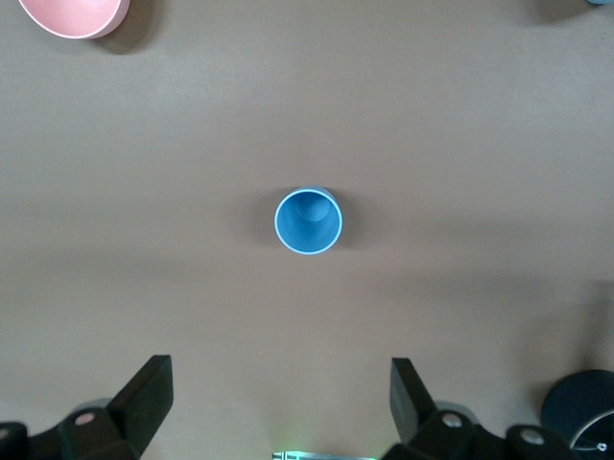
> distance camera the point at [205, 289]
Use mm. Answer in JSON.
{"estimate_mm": 582}
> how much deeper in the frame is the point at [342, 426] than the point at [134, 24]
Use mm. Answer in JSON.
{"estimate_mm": 157}
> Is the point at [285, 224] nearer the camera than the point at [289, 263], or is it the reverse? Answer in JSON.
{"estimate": "point at [285, 224]"}
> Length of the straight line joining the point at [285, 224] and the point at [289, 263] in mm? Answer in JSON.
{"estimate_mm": 106}
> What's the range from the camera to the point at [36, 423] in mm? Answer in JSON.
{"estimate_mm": 682}
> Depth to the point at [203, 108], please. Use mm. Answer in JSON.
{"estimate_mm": 505}
